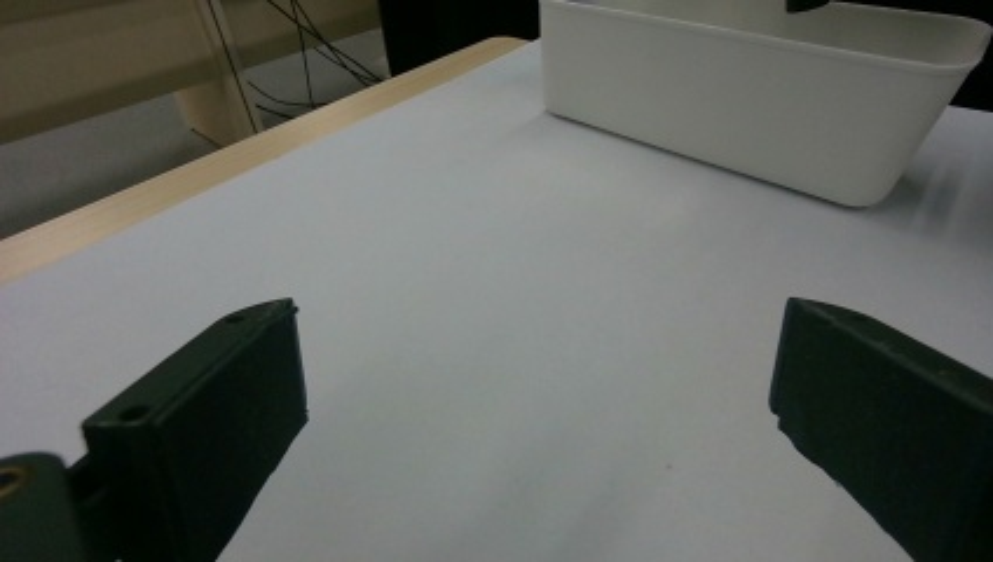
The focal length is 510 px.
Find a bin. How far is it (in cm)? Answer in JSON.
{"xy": [750, 94], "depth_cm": 32.0}
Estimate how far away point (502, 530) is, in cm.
18.5
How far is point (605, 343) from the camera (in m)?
0.253
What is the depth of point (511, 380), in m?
0.236
